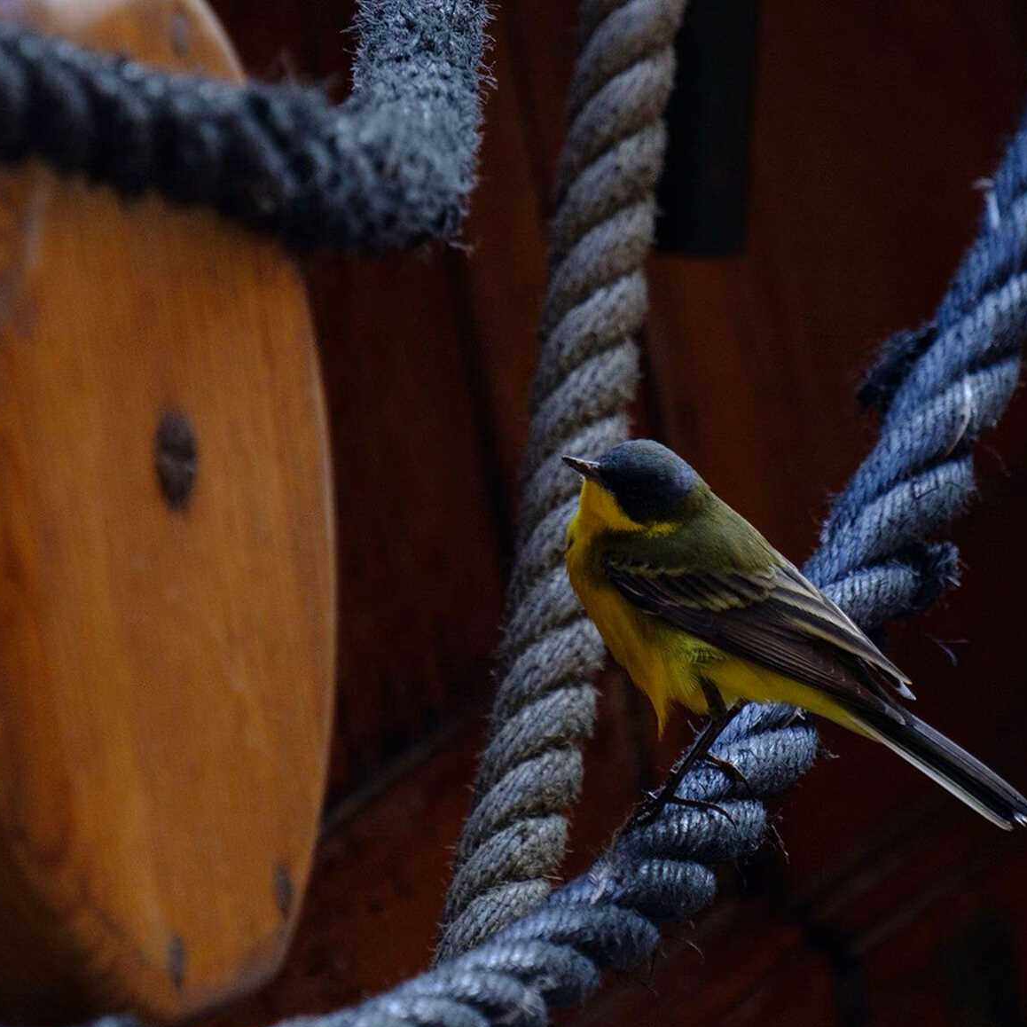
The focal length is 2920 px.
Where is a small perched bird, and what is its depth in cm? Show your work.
Location: (738, 622)
Endpoints: (564, 458), (1020, 826)
Size in pixels = sqrt((1020 - 564)^2 + (826 - 458)^2) = 586 px
Physical size ≈ 15.0 cm
Distance = focal length * physical size / size in pixels = 2920 * 15.0 / 586 = 74.7 cm
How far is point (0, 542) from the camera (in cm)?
50.1
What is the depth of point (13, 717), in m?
0.502
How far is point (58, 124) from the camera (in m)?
0.500
